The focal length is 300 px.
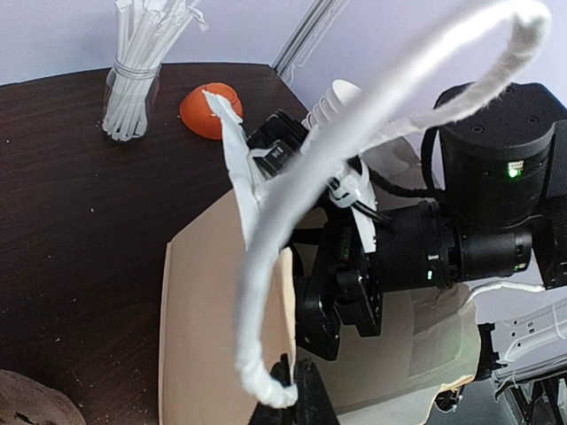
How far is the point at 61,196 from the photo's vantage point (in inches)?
11.48

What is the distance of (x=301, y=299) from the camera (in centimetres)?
14.8

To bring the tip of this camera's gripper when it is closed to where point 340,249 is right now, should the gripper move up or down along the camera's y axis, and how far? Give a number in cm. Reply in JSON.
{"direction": "up", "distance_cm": 3.7}

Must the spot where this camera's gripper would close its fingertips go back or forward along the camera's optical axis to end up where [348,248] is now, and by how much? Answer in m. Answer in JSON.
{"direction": "forward", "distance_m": 0.070}

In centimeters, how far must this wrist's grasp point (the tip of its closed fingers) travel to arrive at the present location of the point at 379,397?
13.3

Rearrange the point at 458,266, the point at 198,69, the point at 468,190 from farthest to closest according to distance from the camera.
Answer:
the point at 198,69 → the point at 458,266 → the point at 468,190

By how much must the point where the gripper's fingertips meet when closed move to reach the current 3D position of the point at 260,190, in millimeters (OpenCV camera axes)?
(-16, -67, 46)

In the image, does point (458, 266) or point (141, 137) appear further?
point (141, 137)

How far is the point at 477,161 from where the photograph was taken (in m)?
0.102

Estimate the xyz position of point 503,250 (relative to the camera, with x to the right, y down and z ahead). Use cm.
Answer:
(12.2, 1.7, 14.2)

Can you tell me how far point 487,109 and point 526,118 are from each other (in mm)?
19

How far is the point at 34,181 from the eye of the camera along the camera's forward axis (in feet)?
0.905

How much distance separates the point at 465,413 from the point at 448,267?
1.727 ft

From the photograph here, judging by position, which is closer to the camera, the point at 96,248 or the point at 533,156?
the point at 533,156

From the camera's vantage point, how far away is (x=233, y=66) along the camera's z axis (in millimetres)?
619

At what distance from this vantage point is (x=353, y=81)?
2.084 ft

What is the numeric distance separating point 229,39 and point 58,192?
0.481m

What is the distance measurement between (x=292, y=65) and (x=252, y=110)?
0.267 metres

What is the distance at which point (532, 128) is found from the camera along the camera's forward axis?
88mm

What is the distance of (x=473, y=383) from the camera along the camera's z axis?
1.638ft

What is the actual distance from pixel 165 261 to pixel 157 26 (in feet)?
0.865

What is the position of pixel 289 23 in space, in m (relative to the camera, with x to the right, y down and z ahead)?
(-0.007, -0.481, 0.616)

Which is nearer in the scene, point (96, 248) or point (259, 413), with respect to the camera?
point (259, 413)

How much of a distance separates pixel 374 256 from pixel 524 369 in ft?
2.329

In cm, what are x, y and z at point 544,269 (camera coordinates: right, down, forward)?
(15.8, 3.0, 13.9)

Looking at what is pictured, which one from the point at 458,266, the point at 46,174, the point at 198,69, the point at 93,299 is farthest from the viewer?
the point at 198,69

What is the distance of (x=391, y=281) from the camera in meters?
0.174
